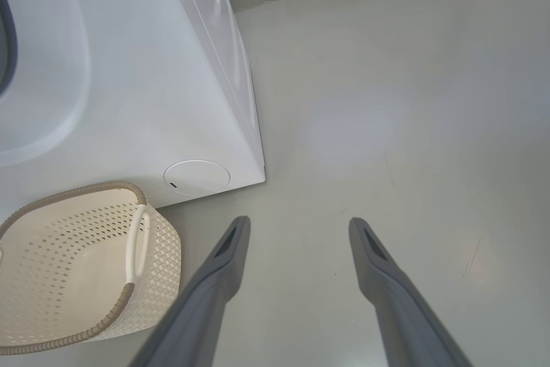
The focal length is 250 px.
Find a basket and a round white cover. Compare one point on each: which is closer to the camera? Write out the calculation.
Basket: at (159, 244), depth: about 33.0 cm
Round white cover: at (196, 176), depth: about 38.9 cm
Depths: 33.0 < 38.9
Closer to the camera: basket
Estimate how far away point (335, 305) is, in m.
0.336
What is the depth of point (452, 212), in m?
0.356
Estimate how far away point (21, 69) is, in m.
0.224
